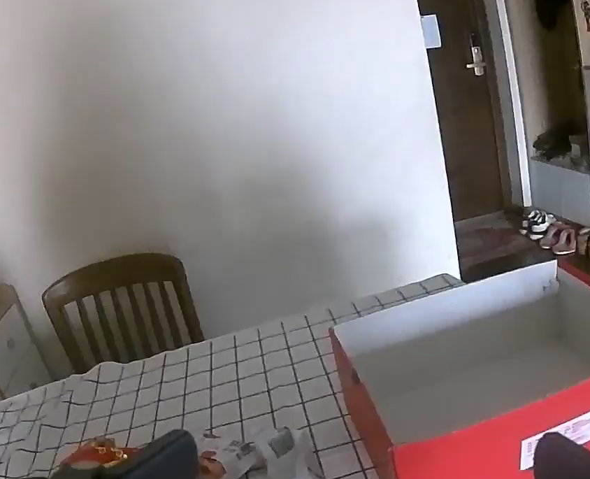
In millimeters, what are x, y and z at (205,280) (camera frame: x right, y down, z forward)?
(-242, 105, 1395)

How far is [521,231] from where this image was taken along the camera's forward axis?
2833 millimetres

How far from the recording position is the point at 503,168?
121.10 inches

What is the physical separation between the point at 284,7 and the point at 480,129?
210.8 centimetres

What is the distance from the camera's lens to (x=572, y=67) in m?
2.654

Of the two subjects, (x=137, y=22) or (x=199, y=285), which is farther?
(x=199, y=285)

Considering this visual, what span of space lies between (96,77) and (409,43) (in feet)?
2.666

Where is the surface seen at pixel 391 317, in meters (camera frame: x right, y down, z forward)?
(0.097, 0.079, 0.517)

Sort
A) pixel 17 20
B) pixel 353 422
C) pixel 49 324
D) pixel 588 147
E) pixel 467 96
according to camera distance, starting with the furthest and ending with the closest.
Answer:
pixel 467 96 > pixel 588 147 > pixel 49 324 > pixel 17 20 > pixel 353 422

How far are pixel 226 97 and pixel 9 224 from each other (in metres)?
0.667

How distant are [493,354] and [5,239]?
1.259 meters

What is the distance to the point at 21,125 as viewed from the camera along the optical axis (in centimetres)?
120.8

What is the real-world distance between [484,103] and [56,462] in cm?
302.2

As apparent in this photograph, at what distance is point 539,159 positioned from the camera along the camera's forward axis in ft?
9.164

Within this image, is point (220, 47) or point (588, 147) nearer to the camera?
point (220, 47)

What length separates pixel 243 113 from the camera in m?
1.302

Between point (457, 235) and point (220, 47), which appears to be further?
point (457, 235)

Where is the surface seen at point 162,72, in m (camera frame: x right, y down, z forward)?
(-0.339, -0.425, 1.244)

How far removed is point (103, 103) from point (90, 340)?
631 millimetres

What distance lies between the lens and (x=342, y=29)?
1.283 meters

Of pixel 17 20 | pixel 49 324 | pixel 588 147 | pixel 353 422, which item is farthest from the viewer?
pixel 588 147

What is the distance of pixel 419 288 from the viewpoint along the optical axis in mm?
777

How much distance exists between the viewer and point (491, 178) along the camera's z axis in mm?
3095
